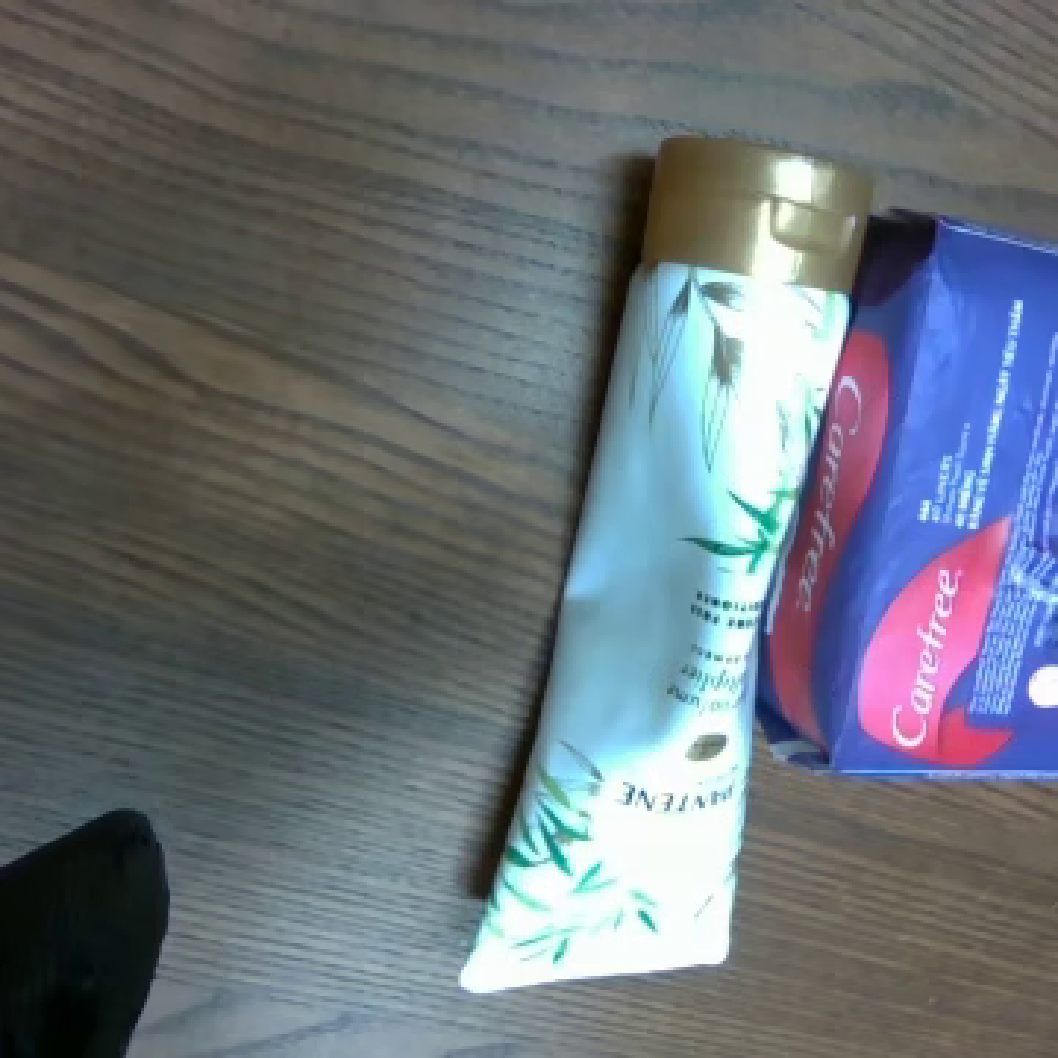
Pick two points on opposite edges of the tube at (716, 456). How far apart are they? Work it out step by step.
Real size ≈ 20.0 cm
Opposite edges: (592, 974), (789, 154)
Size in pixels = √((789 - 592)² + (974 - 154)²) = 843 px
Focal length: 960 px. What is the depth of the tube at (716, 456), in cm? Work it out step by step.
Distance from the camera = focal length · real size / size in pixels = 960 · 20.0 / 843 = 22.8 cm
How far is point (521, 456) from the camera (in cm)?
23.5
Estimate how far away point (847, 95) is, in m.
0.236
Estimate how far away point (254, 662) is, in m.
0.230
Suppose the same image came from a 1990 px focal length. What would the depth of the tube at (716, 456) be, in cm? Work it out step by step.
Distance from the camera = focal length · real size / size in pixels = 1990 · 20.0 / 843 = 47.2 cm
